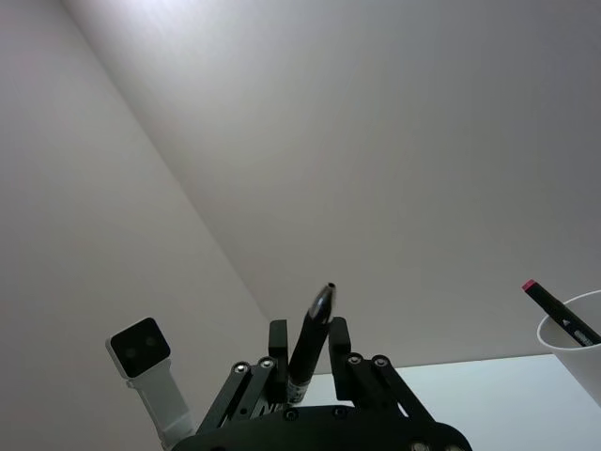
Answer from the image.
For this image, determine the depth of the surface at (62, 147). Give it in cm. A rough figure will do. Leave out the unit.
76
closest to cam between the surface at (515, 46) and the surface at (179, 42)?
surface at (515, 46)
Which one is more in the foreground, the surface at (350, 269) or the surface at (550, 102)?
surface at (550, 102)
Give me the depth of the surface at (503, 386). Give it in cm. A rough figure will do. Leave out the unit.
48
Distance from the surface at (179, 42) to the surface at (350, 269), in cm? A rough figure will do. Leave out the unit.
54
